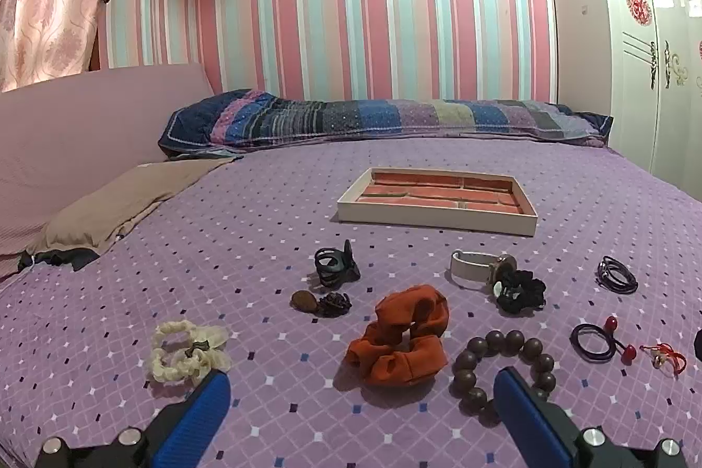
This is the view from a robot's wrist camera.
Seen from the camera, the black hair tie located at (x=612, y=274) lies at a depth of 328 mm.
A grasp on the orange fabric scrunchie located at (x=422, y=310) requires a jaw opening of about 97 mm.
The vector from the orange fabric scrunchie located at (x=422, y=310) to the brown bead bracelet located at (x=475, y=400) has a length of 86 mm.
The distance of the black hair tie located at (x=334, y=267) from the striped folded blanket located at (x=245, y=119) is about 1282 mm.
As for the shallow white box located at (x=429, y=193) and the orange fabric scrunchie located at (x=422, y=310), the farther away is the shallow white box.
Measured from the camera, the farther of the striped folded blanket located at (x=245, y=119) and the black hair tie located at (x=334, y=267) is the striped folded blanket.
